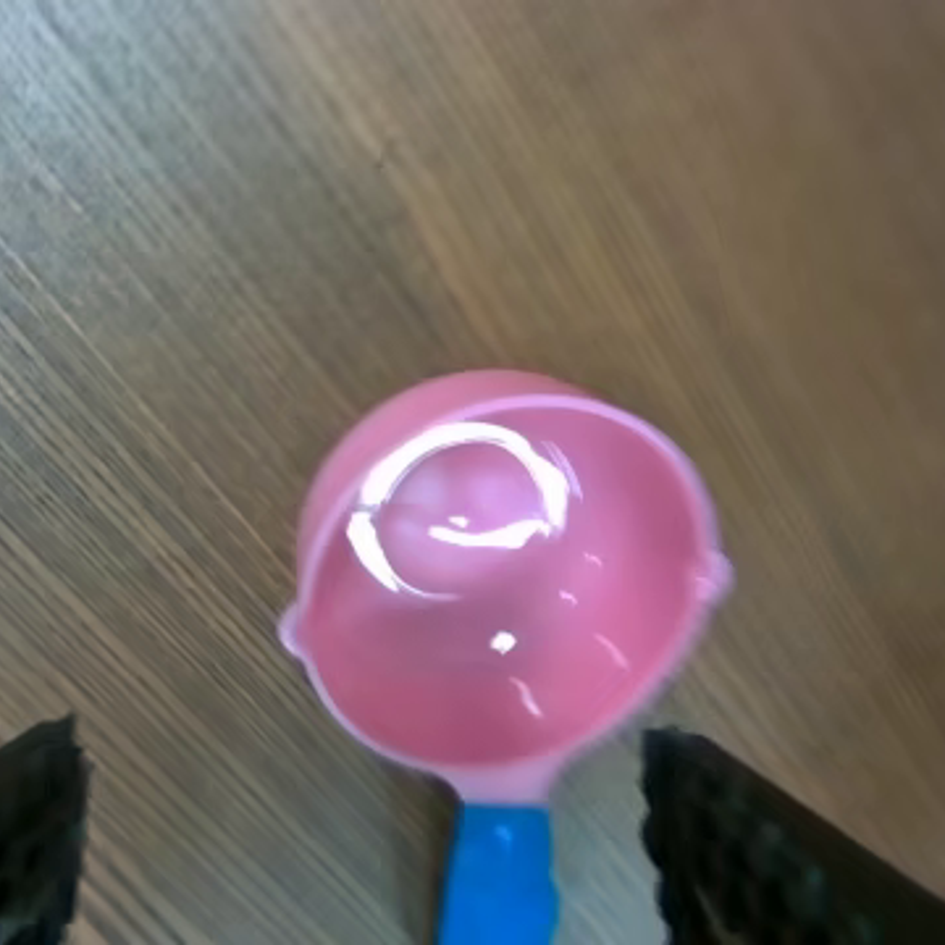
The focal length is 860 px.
Question: Sideways adjustment for the pink scoop seen at (518, 573)? (in centimetres) Tell me briefly.
Answer: About 2.8 cm right.

Question: How far forward must the end effector still travel before its fingertips draw even with the pink scoop seen at (518, 573)? (in centimetres) Tell me briefly.
Answer: About 7.5 cm.

